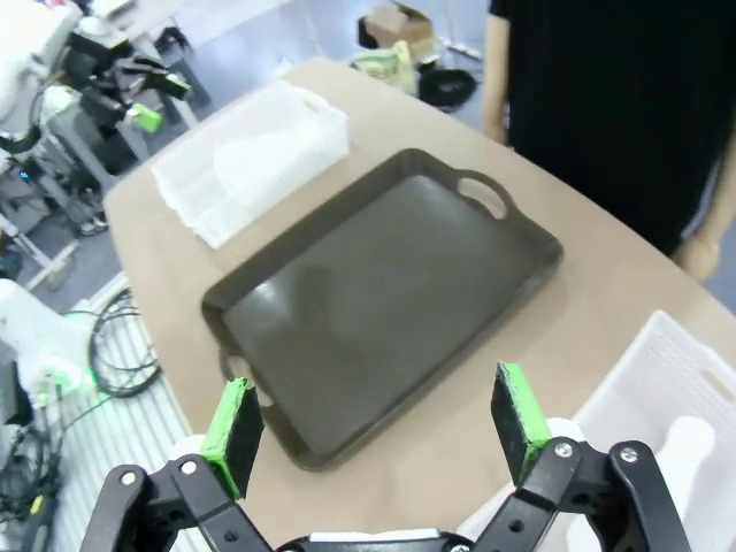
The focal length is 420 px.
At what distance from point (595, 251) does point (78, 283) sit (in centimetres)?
237.1

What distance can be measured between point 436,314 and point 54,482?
30.63 inches

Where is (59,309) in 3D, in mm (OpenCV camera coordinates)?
(-1698, 127, 1847)

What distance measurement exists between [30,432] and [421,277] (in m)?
0.83

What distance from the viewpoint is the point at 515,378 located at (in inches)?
4.82

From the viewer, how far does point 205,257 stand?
600mm

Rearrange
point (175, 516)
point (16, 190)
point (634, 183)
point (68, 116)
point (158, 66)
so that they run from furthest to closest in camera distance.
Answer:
point (16, 190)
point (68, 116)
point (634, 183)
point (158, 66)
point (175, 516)

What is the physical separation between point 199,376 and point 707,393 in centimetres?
59.6

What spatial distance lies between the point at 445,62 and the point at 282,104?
1962 millimetres

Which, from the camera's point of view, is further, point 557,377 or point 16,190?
point 16,190

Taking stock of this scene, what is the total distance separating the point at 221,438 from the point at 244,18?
4430mm

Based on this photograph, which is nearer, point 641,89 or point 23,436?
point 641,89

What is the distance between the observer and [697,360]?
31.9 centimetres

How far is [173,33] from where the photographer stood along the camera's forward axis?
10.679ft

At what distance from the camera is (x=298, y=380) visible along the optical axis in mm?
467

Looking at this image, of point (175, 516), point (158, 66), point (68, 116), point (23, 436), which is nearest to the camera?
point (175, 516)

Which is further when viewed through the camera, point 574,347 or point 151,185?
point 151,185

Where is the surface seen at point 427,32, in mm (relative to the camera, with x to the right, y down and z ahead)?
(310, -1349, 1924)

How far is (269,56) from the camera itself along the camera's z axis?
2762 mm

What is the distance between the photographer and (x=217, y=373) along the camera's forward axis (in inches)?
19.42

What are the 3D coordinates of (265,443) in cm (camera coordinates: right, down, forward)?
(-11.6, 17.4, 43.4)

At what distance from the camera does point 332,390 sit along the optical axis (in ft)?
1.48

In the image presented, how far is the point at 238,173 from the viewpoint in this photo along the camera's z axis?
0.56 meters
